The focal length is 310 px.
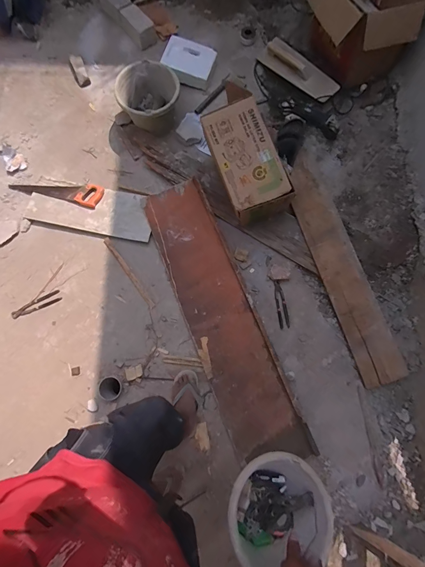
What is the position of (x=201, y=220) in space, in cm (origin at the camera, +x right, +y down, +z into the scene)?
(-5.3, -30.0, 147.9)

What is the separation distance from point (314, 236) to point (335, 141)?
508 millimetres

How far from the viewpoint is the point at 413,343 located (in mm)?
1419

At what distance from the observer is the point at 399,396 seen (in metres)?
1.43

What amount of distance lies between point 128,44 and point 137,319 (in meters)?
1.53

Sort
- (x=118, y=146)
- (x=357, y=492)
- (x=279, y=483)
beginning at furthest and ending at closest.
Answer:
1. (x=118, y=146)
2. (x=357, y=492)
3. (x=279, y=483)

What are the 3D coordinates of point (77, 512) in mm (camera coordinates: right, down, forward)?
(-147, 248, 336)

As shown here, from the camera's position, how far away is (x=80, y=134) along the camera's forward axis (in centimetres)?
160.4

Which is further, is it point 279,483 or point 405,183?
point 405,183

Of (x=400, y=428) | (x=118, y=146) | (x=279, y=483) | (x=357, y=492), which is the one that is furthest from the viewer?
(x=118, y=146)

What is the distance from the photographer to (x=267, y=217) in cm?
147.2

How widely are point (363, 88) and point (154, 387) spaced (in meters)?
1.77

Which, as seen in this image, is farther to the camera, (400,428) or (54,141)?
(54,141)

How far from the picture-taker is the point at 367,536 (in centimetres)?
119.6

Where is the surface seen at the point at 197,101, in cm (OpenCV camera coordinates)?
(-8.2, -98.8, 168.9)

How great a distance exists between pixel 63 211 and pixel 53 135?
17.81 inches

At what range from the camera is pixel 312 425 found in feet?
4.44

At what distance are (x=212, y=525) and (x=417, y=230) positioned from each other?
1.53 m

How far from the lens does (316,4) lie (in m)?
1.40

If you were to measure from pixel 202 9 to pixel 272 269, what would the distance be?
63.76 inches

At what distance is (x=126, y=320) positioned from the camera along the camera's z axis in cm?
142.7

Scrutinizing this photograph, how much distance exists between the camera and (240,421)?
4.300 ft

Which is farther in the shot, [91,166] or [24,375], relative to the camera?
[91,166]
